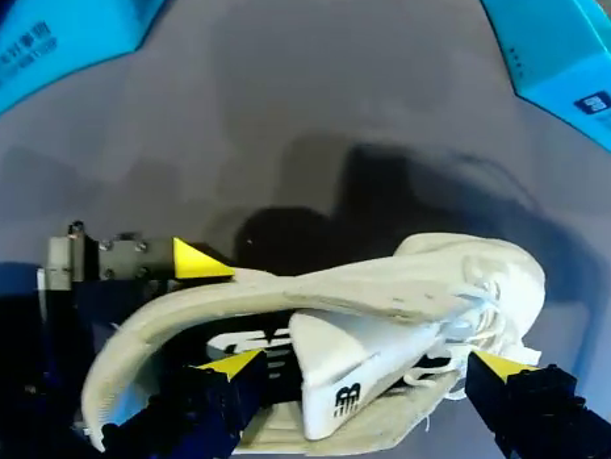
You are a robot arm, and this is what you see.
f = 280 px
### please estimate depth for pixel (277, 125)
~19.2 centimeters

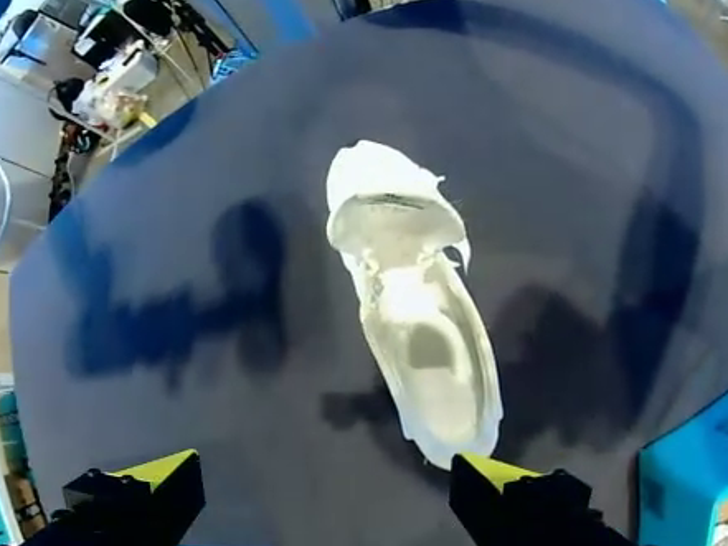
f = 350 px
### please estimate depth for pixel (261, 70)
~43.8 centimeters

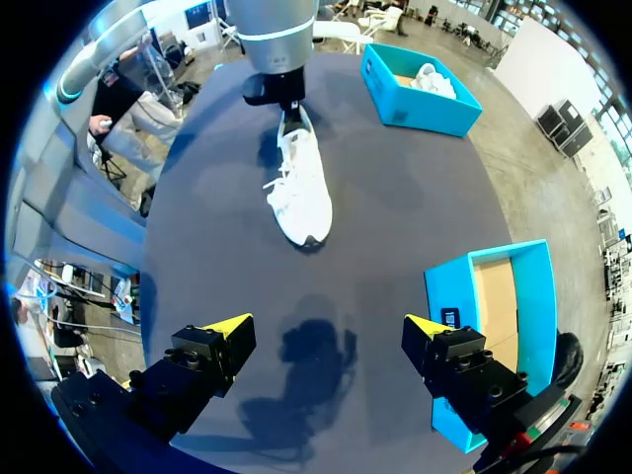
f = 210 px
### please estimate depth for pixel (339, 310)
~35.6 centimeters

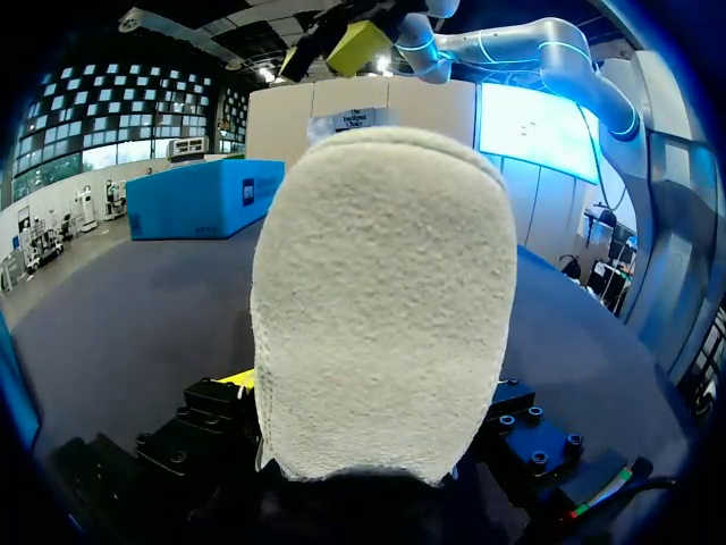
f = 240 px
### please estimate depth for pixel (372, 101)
~180.7 centimeters

